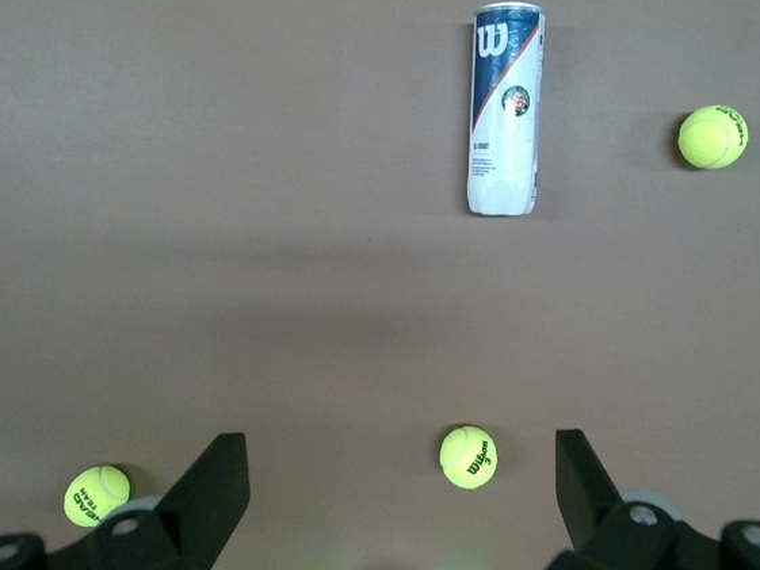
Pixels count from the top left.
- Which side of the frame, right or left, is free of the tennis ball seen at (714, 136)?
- Left
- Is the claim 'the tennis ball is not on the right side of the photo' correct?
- No
